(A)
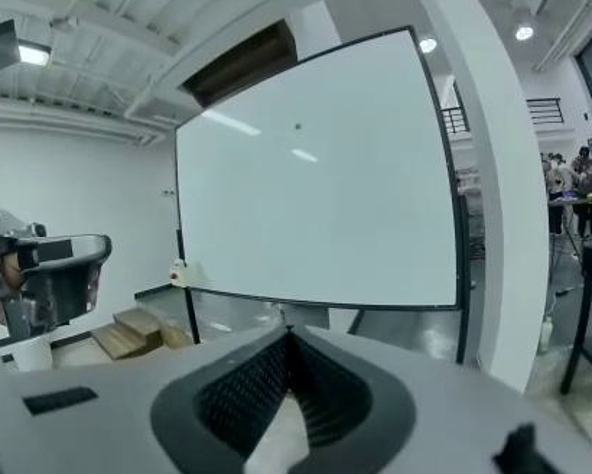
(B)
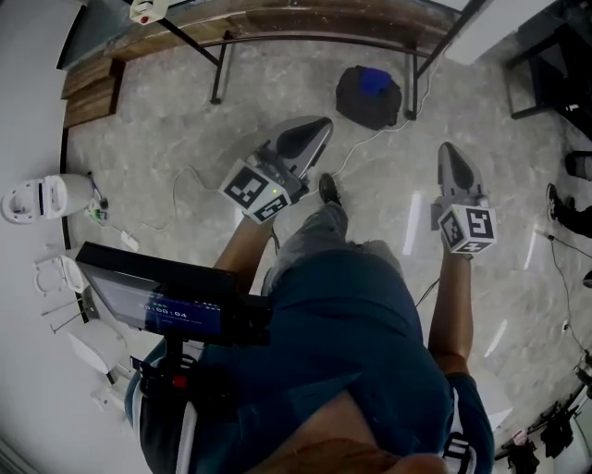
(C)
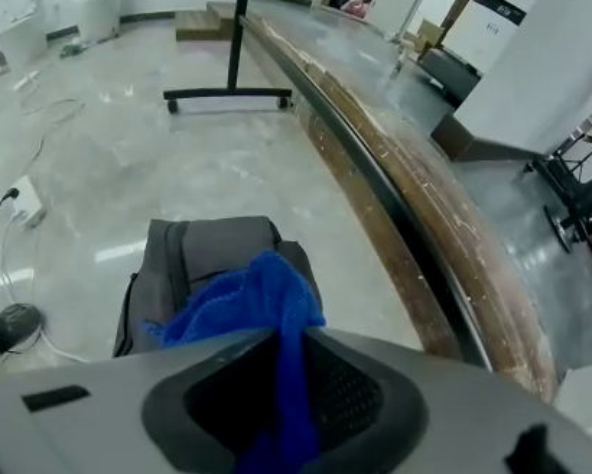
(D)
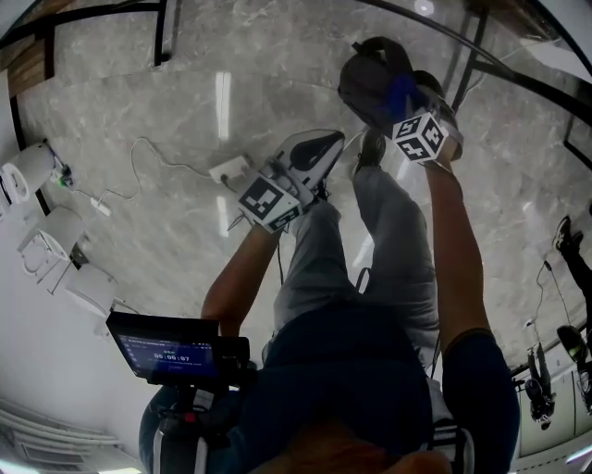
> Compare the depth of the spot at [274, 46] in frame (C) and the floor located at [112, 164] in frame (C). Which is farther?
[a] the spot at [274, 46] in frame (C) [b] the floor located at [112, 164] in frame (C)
b
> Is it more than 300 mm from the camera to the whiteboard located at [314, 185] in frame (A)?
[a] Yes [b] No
a
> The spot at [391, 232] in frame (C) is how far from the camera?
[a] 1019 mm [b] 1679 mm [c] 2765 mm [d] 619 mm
d
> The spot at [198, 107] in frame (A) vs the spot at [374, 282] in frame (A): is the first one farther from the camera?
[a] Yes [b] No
a
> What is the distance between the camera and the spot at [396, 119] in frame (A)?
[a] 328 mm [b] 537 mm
b
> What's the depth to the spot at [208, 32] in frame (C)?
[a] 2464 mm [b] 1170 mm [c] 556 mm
b
